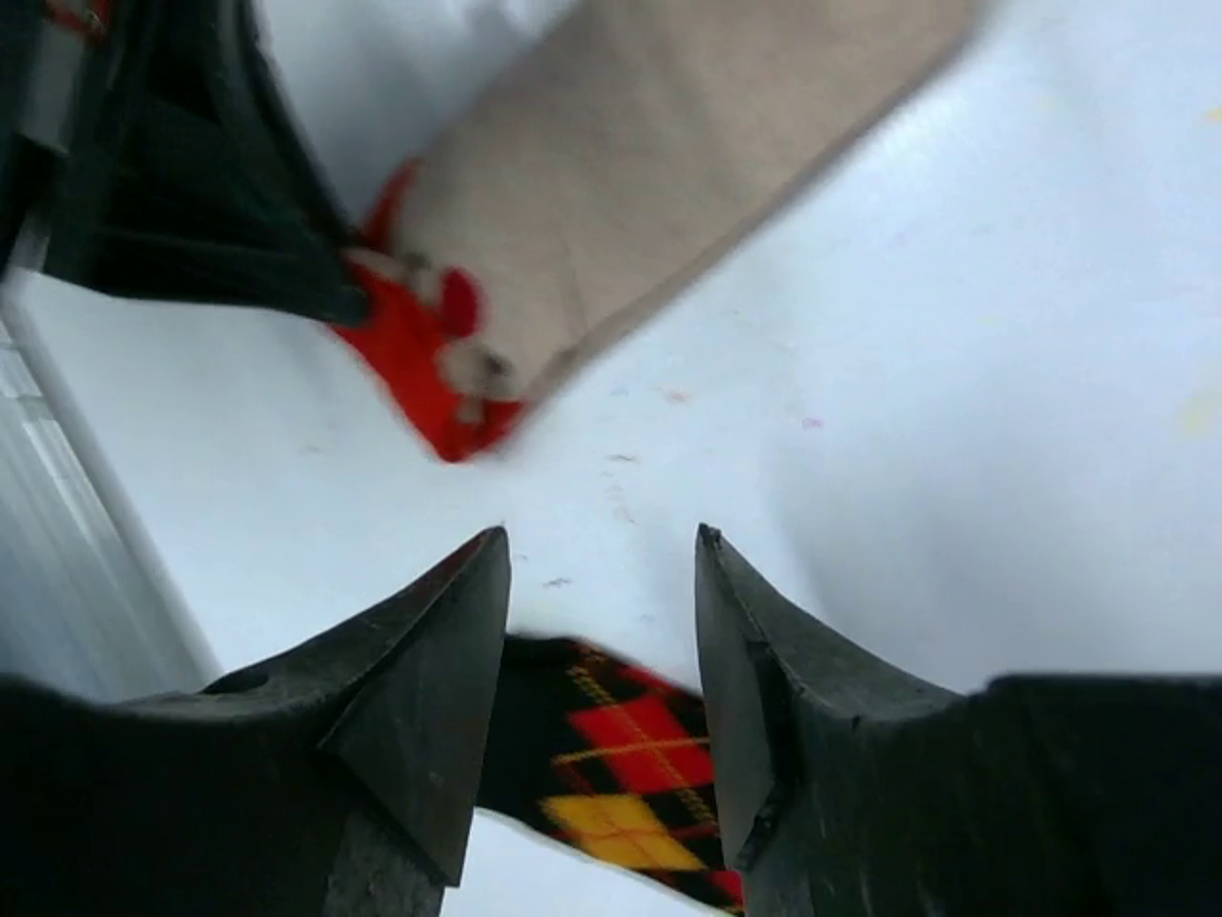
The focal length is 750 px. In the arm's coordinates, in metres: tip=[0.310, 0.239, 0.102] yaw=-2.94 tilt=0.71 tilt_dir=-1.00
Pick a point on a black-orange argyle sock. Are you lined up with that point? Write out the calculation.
Black-orange argyle sock: pixel (596, 759)
Where the gripper would land if lowered straight down: (699, 453)
Gap right in the image: about -0.033 m
Gap up in the image: about -0.110 m
Image right, in the arm's axes = (cos(yaw), sin(yaw)) = (cos(-2.94), sin(-2.94)) = (-0.980, -0.200)
Image up, in the arm's axes = (-sin(yaw), cos(yaw)) = (0.200, -0.980)
Move = gap right * image right + gap up * image up = -0.033 * (-0.980, -0.200) + (-0.110) * (0.200, -0.980) = (0.010, 0.114) m
Goal = tip + move = (0.310, 0.239) + (0.010, 0.114) = (0.320, 0.353) m
Length of the move = sqrt(0.010^2 + 0.114^2) = 0.114 m
Lined up (within 0.02 m)? 0.114 >= 0.02, so no
